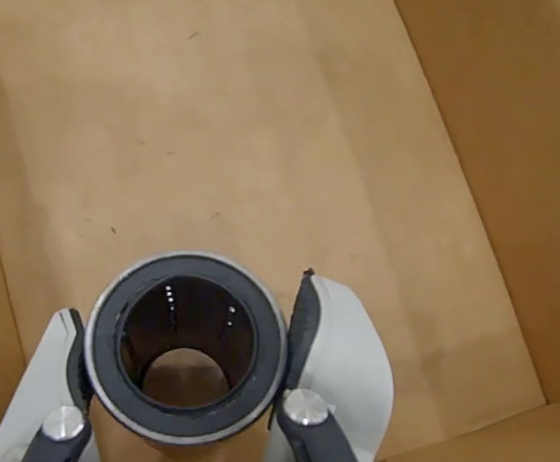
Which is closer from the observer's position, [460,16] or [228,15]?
[460,16]

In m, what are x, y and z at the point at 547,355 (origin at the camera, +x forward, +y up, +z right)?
(0.182, -0.049, 0.105)

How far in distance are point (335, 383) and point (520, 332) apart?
5.03 inches

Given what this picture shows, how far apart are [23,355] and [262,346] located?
0.114 m

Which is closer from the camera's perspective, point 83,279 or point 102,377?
point 102,377

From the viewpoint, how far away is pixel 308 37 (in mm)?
214

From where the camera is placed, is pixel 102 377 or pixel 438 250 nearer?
pixel 102 377

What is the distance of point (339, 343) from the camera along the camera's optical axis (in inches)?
4.06

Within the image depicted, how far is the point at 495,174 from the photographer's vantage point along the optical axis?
191mm

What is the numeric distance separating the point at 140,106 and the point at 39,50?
0.055 metres

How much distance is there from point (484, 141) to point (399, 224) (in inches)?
1.74

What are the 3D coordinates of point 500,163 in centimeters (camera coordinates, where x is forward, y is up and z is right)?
(18.7, 2.5, 8.3)

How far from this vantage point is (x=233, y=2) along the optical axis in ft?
0.701

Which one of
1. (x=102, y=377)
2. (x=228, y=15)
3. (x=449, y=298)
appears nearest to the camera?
(x=102, y=377)

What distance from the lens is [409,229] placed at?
0.644 ft

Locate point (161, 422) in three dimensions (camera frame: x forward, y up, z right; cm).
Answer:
(9.4, -4.4, -2.8)

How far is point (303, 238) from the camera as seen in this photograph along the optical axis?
0.189 meters

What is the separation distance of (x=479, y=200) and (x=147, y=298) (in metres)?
0.151

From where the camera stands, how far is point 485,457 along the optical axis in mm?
149

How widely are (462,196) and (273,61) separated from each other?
10.1 cm

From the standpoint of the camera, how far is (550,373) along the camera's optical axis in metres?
0.182

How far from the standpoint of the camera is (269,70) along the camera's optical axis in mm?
207

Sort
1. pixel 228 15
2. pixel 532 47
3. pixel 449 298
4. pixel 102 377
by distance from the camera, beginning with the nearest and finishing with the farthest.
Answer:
1. pixel 102 377
2. pixel 532 47
3. pixel 449 298
4. pixel 228 15
